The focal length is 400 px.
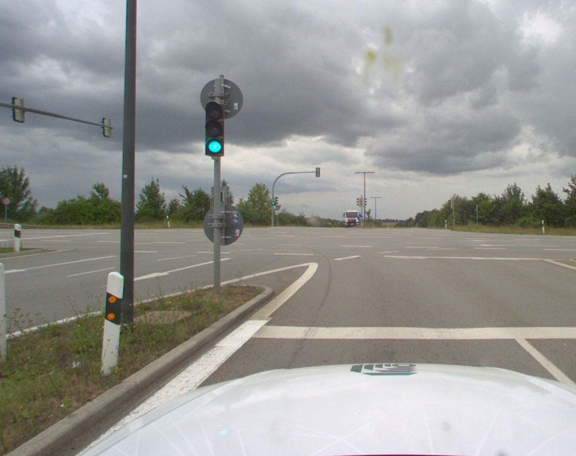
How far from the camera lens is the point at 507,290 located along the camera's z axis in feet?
23.9

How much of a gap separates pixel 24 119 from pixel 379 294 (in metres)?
19.2

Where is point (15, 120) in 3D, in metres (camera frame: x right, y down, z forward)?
(-11.35, -4.63, 20.21)

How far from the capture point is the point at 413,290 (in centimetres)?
767

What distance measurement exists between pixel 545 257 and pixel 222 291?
36.5ft

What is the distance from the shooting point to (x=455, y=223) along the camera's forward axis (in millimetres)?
36995

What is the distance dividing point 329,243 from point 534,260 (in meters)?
9.41

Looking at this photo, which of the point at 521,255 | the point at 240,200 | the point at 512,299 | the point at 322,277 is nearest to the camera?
the point at 512,299

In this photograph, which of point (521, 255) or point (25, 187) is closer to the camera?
point (521, 255)

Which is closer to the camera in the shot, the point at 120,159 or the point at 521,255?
the point at 120,159

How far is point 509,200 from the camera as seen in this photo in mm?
41752

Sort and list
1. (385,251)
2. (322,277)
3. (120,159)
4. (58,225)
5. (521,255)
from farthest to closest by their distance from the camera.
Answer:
(58,225), (385,251), (521,255), (322,277), (120,159)

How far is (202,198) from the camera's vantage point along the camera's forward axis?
162 feet

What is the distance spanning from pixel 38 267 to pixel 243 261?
5.52 m

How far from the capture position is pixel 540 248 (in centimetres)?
1567

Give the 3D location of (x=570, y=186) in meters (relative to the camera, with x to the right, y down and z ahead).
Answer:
(30.33, -4.34, 37.43)

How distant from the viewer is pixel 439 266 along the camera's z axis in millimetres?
10903

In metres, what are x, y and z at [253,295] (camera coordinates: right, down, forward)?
(-0.52, 1.15, 7.29)

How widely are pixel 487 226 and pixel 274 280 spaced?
3359 cm

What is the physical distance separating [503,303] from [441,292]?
1.28 m

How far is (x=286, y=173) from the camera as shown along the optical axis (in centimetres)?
4536

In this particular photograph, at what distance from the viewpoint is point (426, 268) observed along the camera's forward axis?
10629 mm

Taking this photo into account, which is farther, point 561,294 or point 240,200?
point 240,200
